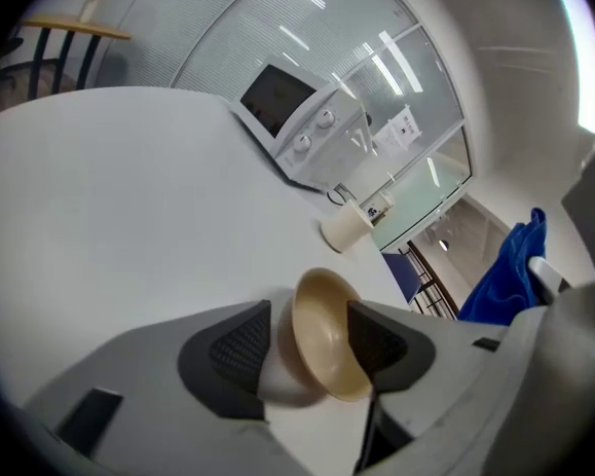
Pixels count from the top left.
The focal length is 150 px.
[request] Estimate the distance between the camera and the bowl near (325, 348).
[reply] Approx. 0.122 meters.
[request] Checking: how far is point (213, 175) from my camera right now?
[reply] Approx. 0.191 meters.
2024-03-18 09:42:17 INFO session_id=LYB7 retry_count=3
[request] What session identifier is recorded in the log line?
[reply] The recorded session identifier is LYB7.
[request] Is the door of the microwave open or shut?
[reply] The door of the microwave appears to be shut.
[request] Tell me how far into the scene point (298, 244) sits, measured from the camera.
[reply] Approx. 0.242 meters.
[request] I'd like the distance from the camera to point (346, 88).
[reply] Approx. 0.844 meters.
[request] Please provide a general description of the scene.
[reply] A gripper with dark, textured fingertips is positioned around a beige, rounded container above a white table. A white microwave and a pale cylindrical object stand farther back on the table, in front of glass partitions. A blue cloth-like item is visible on the right, and part of a wooden table appears at the upper left.
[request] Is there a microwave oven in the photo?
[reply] Yes, there is.
